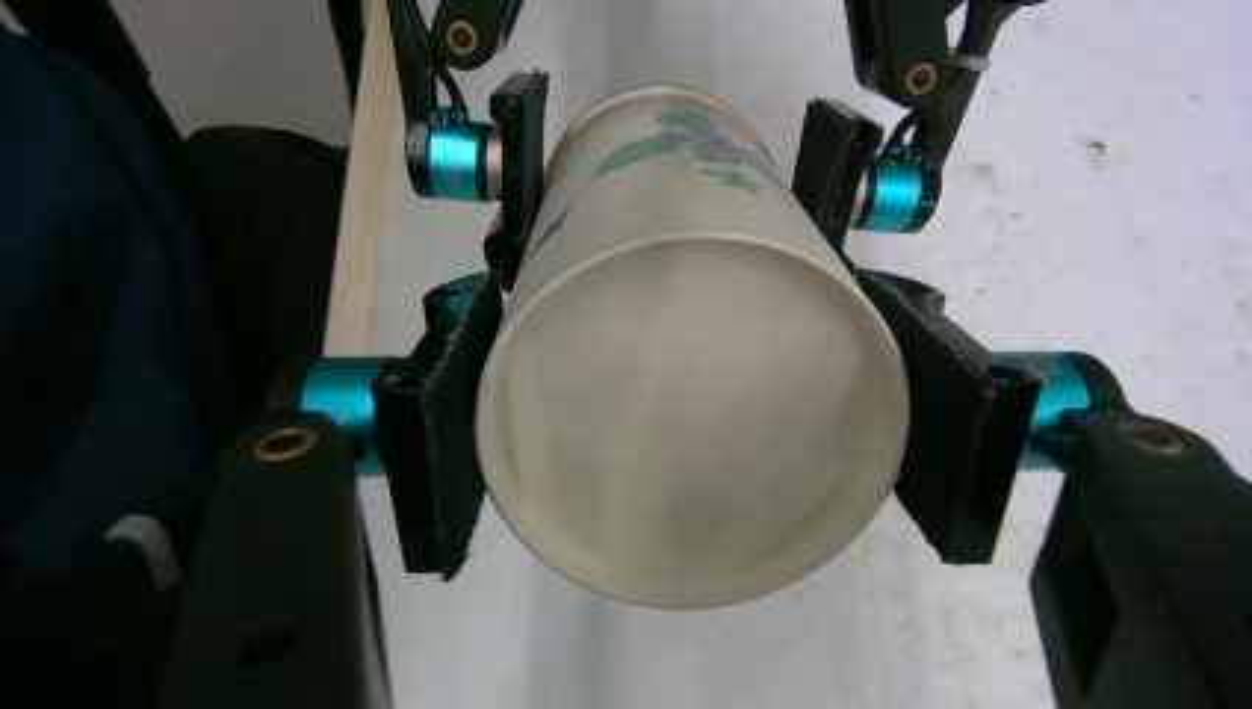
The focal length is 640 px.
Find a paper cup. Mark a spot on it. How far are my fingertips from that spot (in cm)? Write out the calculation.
Where the fingertips would meet: at (675, 391), depth ≈ 11.2 cm
Paper cup: at (692, 391), depth ≈ 7.9 cm
Forward = object depth - fingertip depth = 7.9 - 11.2 = -3.3 cm
Right of the fingertips ≈ -0.1 cm
Down from the fingertips ≈ -0.2 cm
Straight-line distance = √(forward² + right² + down²) = √((-3.3)² + (-0.1)² + (-0.2)²) = 3.3 cm
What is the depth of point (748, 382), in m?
0.078
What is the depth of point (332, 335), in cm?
19.0
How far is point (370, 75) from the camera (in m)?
0.226
